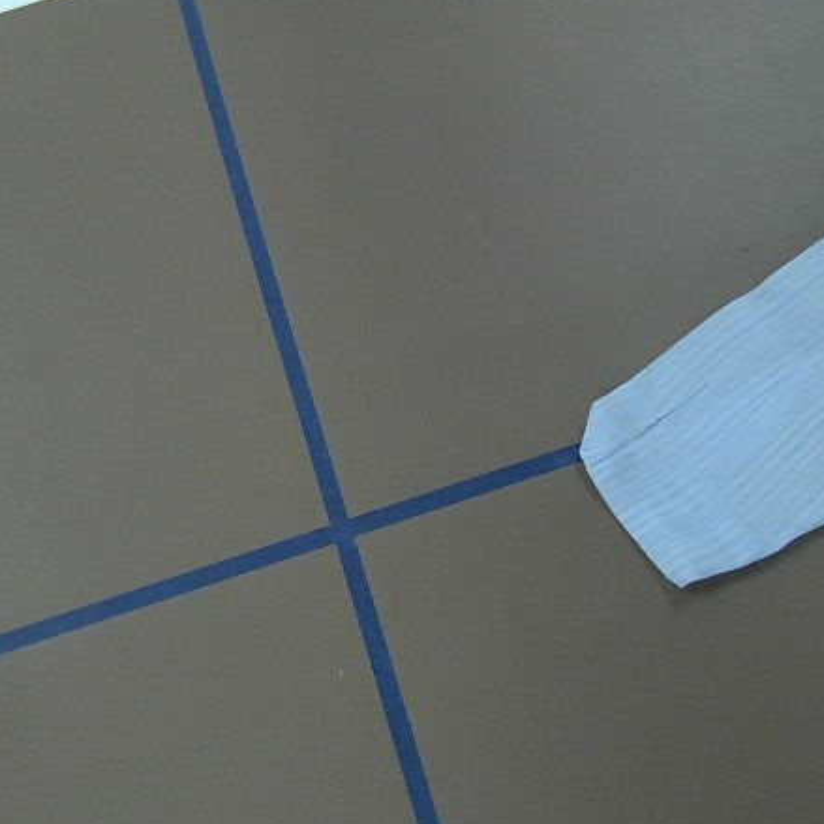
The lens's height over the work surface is 440 mm.
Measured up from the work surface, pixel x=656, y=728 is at 0 mm.
